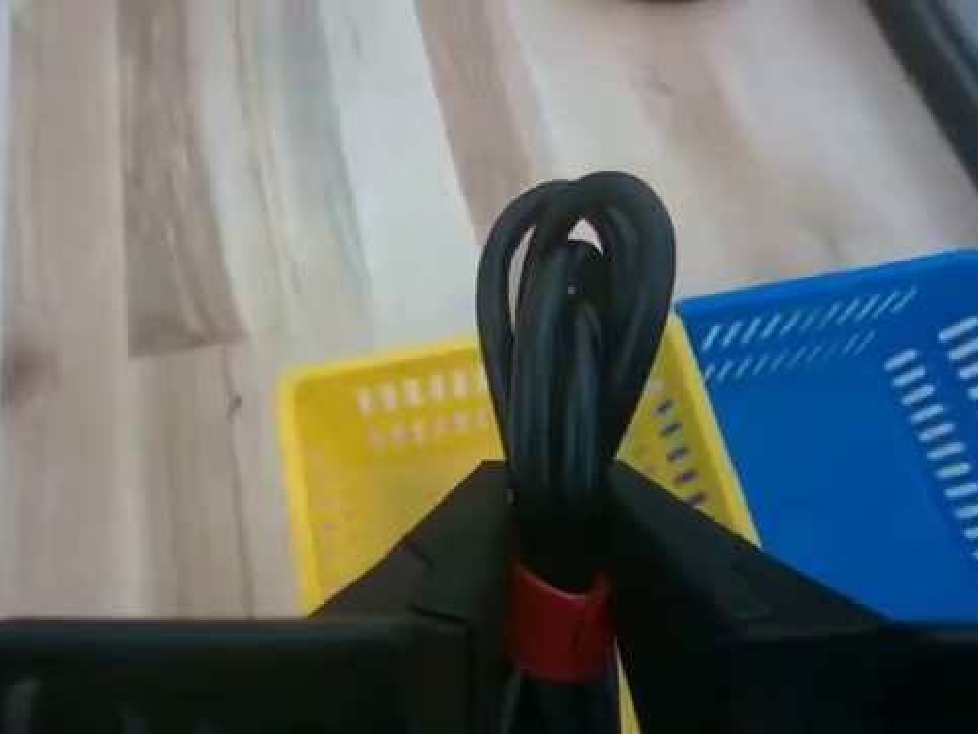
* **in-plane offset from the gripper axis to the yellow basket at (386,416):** 1.6 inches left, then 1.1 inches down
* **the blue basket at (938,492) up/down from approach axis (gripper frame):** 2.6 inches down
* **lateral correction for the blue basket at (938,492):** right
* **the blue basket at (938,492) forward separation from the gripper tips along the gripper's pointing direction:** 4.2 inches
